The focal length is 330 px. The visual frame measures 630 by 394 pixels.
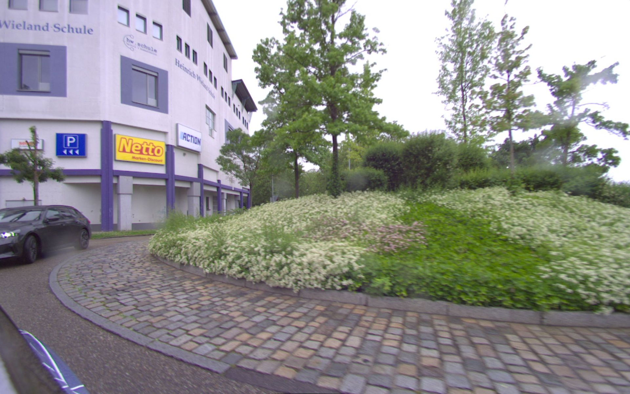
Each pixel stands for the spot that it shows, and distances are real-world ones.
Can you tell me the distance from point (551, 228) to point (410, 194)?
3.42 meters

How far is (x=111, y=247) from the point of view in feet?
28.7

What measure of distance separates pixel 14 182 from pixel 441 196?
2770 centimetres

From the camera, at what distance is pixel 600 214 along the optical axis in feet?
20.1

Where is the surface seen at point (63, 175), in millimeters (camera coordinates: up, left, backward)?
(1257, 15487, -20581)

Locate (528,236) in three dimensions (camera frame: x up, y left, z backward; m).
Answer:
(-0.67, -3.64, -5.46)

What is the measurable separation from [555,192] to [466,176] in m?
3.46

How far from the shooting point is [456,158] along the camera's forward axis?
9163 mm

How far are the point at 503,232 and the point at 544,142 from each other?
25.1 meters

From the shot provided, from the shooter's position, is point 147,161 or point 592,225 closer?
point 592,225

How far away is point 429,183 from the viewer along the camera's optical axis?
9355mm

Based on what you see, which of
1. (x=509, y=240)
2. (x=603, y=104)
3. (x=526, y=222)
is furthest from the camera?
(x=603, y=104)

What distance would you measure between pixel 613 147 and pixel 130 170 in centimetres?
2788

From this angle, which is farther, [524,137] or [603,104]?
[524,137]

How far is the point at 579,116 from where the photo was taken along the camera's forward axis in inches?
449

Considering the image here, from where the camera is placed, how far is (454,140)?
931 centimetres

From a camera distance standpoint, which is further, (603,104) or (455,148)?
(603,104)

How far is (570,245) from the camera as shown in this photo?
15.7ft

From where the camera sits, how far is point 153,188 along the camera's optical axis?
2855cm

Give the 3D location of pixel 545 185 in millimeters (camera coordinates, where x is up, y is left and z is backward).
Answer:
(273, -6341, -8816)

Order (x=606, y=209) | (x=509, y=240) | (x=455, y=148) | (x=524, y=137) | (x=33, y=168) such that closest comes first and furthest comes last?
(x=509, y=240)
(x=606, y=209)
(x=455, y=148)
(x=33, y=168)
(x=524, y=137)

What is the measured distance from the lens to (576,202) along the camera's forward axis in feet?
23.2

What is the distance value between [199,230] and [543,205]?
7.07 m
